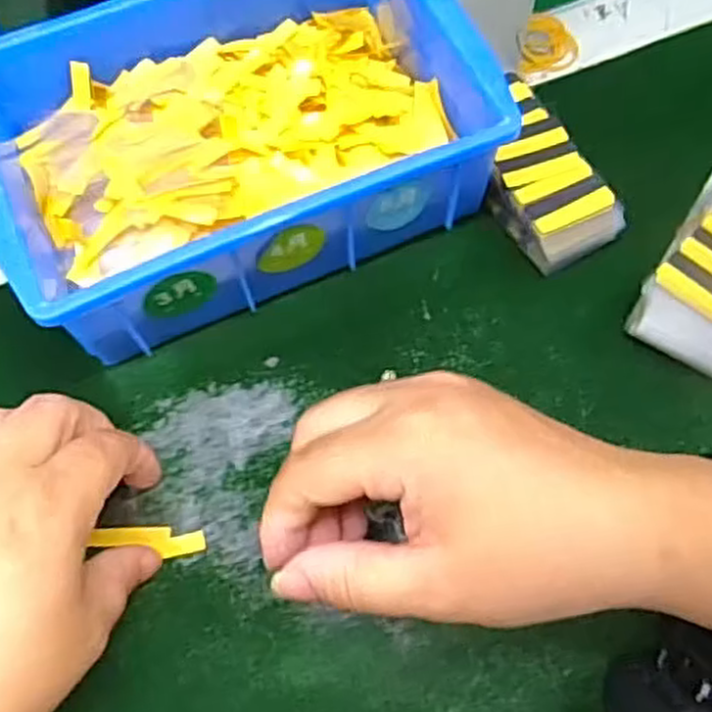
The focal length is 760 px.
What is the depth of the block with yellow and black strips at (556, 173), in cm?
33.8
